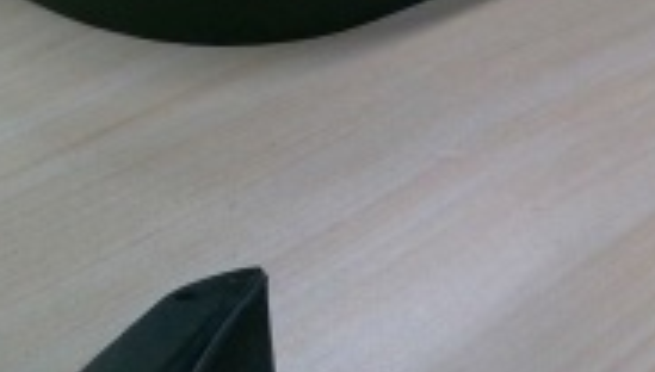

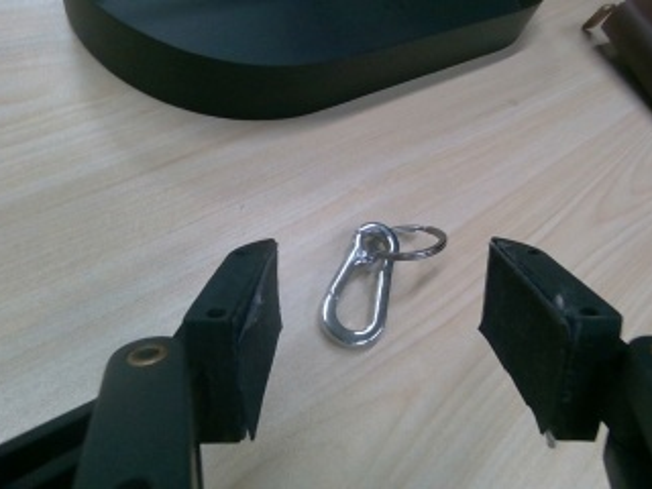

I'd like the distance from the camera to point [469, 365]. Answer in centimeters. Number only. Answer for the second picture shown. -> 15.9
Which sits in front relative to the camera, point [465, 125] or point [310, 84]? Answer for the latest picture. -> point [310, 84]
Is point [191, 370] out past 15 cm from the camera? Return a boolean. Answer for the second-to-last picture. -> False
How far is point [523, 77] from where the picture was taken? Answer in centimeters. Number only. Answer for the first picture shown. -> 19.3
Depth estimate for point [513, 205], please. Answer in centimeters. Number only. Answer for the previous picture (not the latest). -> 17.1
